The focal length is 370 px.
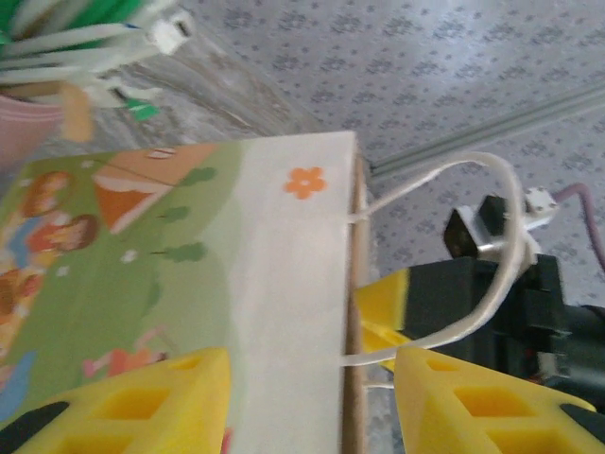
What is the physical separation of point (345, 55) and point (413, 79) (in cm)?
15.4

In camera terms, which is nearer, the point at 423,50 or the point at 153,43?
the point at 153,43

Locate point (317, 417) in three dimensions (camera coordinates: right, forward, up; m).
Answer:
(0.004, 0.148, -0.076)

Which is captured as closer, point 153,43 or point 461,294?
point 461,294

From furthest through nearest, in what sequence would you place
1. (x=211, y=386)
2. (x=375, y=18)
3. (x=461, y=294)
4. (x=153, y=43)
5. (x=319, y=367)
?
(x=375, y=18) → (x=153, y=43) → (x=461, y=294) → (x=319, y=367) → (x=211, y=386)

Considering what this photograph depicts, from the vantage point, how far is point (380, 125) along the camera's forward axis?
854 mm

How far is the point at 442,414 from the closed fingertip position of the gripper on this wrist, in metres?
0.038

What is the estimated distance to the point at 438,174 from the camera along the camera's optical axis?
0.915 meters

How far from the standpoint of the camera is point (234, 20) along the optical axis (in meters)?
0.589

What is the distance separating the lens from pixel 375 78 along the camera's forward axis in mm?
715

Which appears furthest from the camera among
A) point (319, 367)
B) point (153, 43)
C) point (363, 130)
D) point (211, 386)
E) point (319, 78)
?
point (363, 130)

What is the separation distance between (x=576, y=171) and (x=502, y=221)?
0.658 m

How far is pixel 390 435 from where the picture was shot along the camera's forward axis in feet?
2.408

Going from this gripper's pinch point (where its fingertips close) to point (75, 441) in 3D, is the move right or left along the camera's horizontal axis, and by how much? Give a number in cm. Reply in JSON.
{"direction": "left", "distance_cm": 3.8}

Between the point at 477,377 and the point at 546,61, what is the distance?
80.9 cm

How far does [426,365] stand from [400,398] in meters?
0.016

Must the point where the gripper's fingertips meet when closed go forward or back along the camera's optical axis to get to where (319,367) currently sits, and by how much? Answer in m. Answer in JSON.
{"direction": "forward", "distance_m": 0.066}

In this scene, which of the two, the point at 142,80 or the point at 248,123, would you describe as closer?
the point at 142,80

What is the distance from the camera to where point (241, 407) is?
15.9cm

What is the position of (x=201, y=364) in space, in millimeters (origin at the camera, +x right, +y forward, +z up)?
(-22, 78, -29)

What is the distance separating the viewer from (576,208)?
28.17 inches

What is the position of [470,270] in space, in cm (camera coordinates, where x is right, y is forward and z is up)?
(8.6, 19.5, -2.3)

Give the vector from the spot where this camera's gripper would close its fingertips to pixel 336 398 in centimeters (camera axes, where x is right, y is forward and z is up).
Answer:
(1.0, 5.8, -3.5)

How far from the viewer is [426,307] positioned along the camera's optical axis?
18.7 centimetres

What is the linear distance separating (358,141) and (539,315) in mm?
787

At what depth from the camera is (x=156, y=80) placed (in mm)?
476
